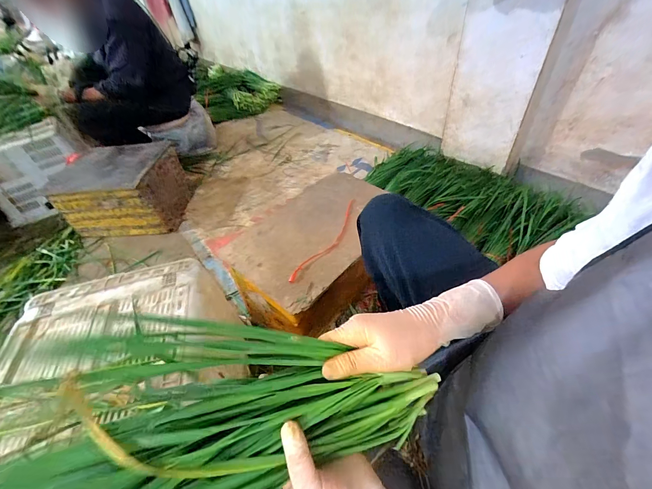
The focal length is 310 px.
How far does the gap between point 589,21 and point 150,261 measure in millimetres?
1538

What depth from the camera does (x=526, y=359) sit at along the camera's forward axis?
0.25m

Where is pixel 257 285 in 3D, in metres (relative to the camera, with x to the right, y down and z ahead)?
(-0.157, 0.095, 0.701)

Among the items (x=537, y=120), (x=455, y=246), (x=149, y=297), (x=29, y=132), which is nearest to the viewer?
(x=455, y=246)

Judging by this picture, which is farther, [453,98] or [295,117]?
[295,117]

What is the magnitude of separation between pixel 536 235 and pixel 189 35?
2.51 metres

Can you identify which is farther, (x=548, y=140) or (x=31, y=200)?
(x=31, y=200)

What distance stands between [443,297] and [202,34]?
2536 millimetres

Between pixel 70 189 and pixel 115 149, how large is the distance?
10.10 inches

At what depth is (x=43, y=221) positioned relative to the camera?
4.300 feet

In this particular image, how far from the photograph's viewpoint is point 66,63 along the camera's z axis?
165.0cm

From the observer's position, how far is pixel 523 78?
0.99 metres

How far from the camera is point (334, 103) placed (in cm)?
177.9

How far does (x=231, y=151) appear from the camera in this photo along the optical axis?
1.68 meters

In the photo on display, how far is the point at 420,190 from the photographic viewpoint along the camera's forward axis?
1118 millimetres

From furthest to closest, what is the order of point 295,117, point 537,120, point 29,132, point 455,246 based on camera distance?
1. point 295,117
2. point 29,132
3. point 537,120
4. point 455,246

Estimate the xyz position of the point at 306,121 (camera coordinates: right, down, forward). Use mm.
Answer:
(-117, -738, 1836)

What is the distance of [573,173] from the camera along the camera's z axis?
106.8cm

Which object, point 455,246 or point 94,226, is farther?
point 94,226

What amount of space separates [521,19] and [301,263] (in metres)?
0.90

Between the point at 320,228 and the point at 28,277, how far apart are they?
1.10m

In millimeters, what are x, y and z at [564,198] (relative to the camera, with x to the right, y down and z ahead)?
(756, -146, 968)

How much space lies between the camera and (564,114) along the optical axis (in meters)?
0.97
